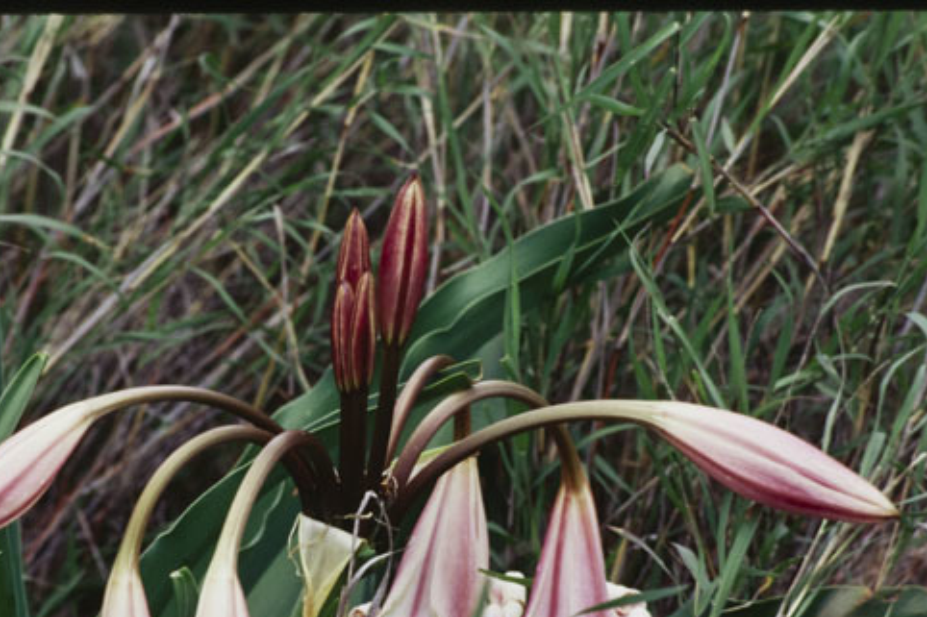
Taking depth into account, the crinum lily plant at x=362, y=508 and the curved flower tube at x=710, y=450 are 4.8 inches apart.
